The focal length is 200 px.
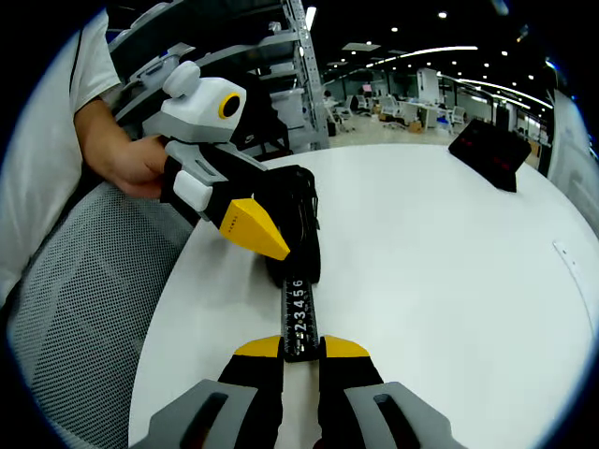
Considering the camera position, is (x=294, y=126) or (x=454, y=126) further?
(x=454, y=126)

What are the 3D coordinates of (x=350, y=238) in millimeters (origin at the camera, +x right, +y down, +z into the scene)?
(53, 1, 215)

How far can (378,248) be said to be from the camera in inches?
7.60

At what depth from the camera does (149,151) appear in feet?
0.460

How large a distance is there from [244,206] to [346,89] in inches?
242.66

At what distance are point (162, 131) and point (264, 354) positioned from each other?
0.204 metres

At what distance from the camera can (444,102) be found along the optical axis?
3.344 metres

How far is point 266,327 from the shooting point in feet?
0.484

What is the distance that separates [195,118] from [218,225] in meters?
0.096

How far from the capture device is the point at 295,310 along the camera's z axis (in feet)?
0.475

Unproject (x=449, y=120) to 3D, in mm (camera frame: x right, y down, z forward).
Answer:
(3397, -2706, 3006)

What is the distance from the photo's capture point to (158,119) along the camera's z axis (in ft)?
0.421

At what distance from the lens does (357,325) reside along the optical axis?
136 mm

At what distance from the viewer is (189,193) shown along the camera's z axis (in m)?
0.130

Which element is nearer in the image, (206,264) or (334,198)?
(206,264)

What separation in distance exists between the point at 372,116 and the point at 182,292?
5.549m

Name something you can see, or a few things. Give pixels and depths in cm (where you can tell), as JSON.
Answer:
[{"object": "case", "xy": [295, 220], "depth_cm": 15.6}, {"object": "mesh chair", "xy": [85, 309]}]

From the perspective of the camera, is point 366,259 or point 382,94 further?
point 382,94
